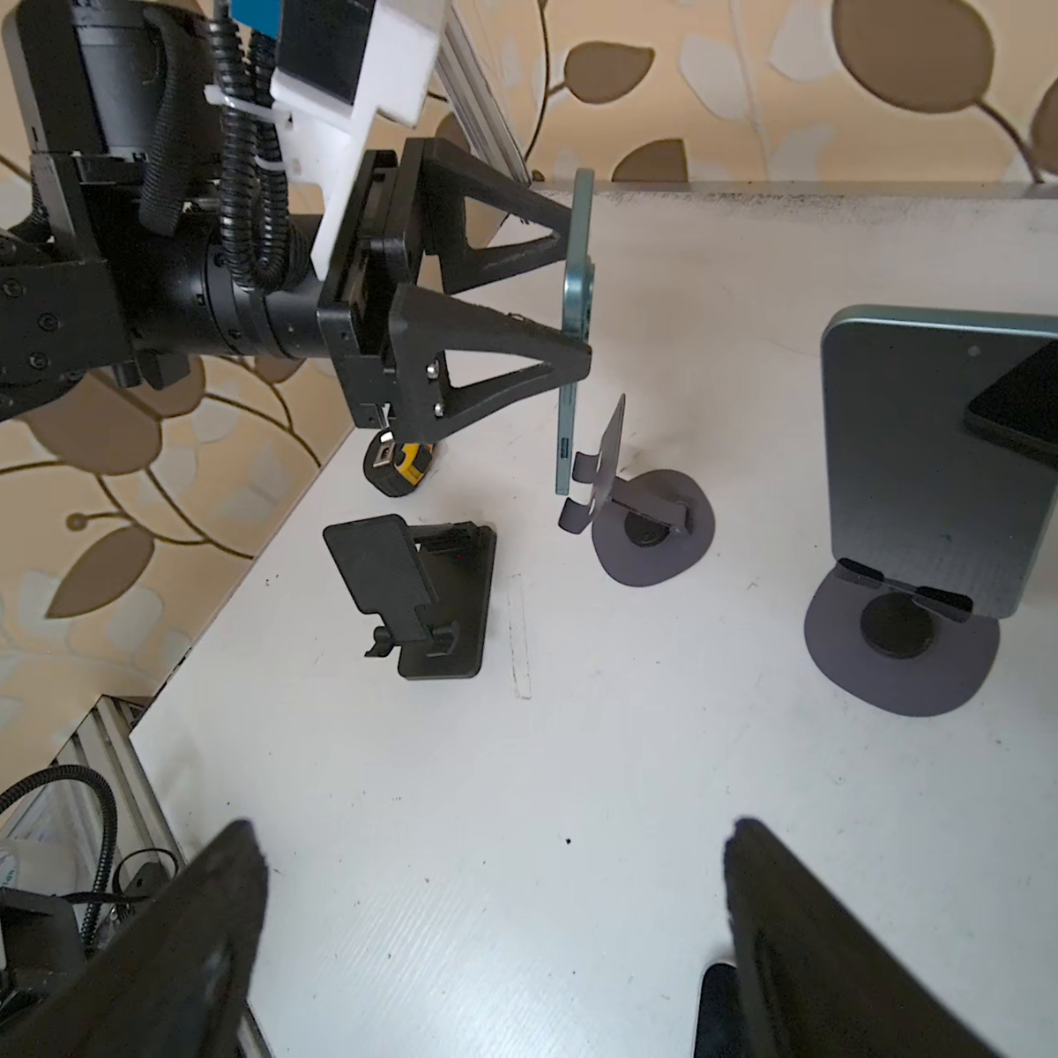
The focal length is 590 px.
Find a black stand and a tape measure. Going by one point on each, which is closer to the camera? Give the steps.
Black stand: at (417, 570), depth ~ 38.7 cm
Tape measure: at (394, 465), depth ~ 53.2 cm
Comparison: 38.7 < 53.2
Closer: black stand
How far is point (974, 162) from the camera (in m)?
0.43
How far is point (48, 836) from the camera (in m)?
0.56
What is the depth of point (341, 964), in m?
0.38
